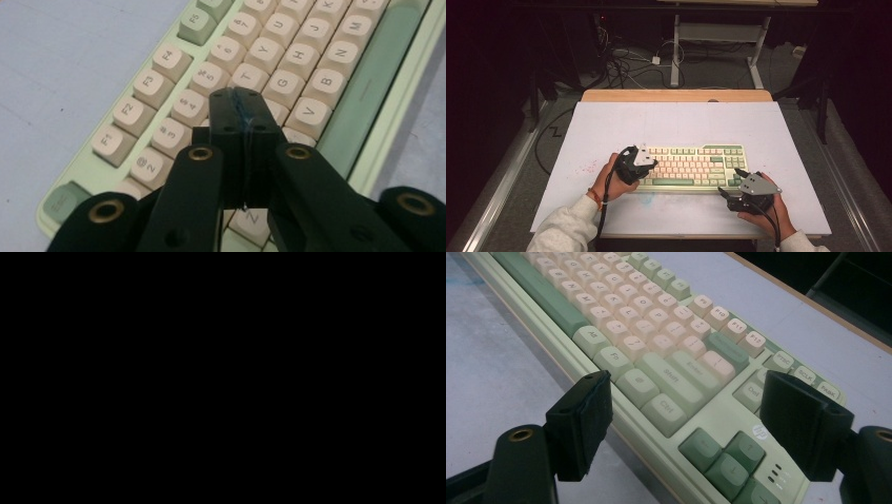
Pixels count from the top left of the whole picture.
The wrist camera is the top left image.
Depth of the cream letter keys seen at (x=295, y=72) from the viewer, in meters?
0.147 metres

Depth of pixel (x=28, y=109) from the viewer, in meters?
0.217 metres

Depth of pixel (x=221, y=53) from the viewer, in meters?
0.154 metres

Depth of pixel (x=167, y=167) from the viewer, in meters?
0.137 metres

